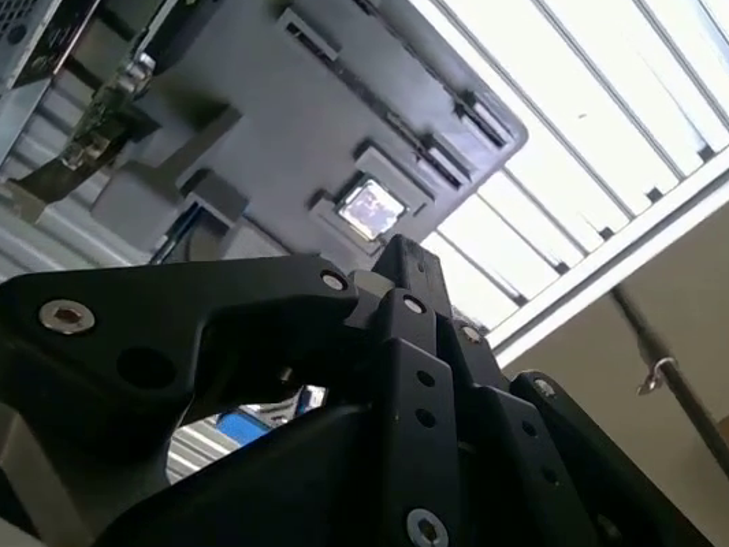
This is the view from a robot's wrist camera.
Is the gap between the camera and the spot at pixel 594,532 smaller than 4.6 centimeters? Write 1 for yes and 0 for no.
0
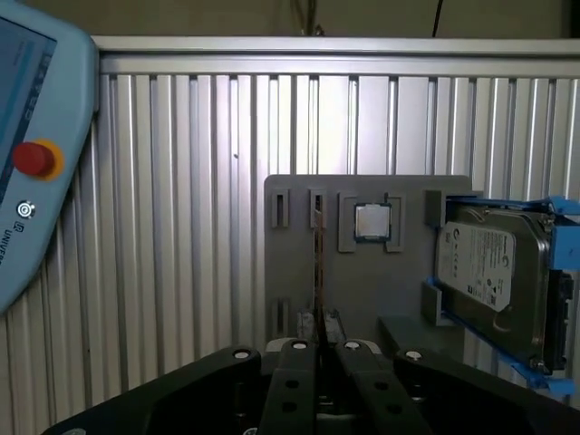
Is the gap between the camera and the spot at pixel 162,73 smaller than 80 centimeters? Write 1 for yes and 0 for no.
1
